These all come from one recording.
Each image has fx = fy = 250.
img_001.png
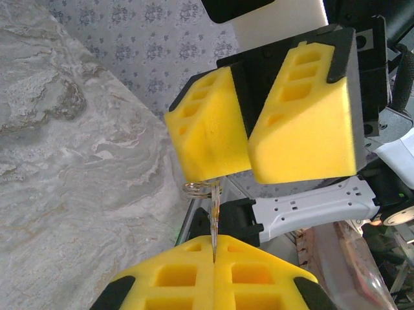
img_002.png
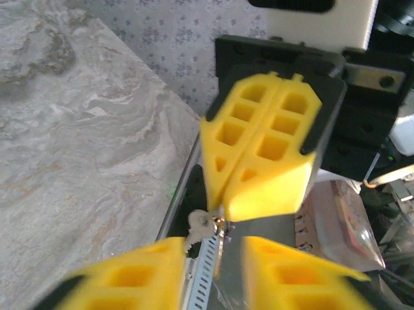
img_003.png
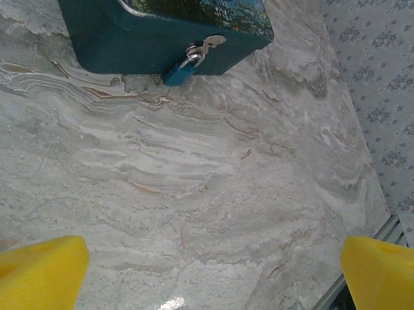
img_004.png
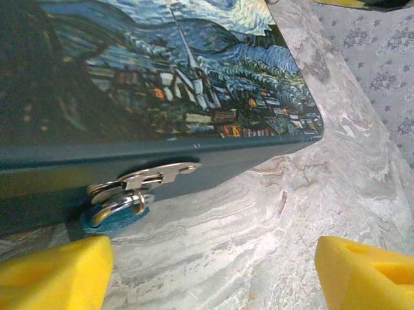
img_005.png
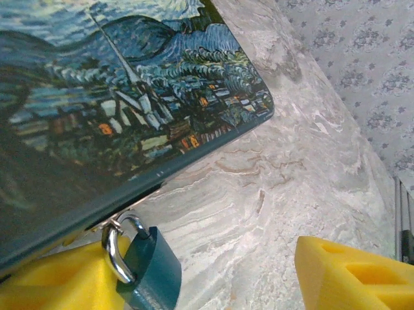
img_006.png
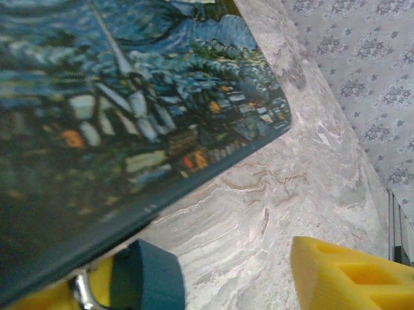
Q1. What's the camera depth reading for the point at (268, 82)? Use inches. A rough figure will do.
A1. Around 4 inches.

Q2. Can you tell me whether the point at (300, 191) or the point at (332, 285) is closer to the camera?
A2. The point at (332, 285).

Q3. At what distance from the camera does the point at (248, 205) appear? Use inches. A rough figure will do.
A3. Around 7 inches.

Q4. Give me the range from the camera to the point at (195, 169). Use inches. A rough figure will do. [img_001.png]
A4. Around 4 inches.

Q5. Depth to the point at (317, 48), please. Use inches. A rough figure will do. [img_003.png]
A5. Around 22 inches.

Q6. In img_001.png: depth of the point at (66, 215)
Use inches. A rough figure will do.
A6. Around 14 inches.

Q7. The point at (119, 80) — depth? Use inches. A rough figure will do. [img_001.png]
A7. Around 25 inches.

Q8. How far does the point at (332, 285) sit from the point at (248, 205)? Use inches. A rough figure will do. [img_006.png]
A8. Around 5 inches.

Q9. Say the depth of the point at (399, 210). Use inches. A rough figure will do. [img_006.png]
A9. Around 22 inches.

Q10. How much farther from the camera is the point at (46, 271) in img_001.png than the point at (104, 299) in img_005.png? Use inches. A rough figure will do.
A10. 9 inches.

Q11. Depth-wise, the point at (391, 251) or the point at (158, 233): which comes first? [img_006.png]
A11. The point at (158, 233).

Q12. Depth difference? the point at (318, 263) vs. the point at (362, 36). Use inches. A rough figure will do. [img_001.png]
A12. Around 23 inches.

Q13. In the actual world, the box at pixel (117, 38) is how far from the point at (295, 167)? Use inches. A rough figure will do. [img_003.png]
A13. Around 11 inches.

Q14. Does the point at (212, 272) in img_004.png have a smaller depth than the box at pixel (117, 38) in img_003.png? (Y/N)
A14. Y.

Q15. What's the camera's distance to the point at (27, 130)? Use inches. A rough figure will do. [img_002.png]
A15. Around 14 inches.

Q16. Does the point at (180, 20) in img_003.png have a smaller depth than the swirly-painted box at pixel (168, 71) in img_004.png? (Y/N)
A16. N.

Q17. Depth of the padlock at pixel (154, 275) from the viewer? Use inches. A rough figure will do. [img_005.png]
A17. Around 3 inches.

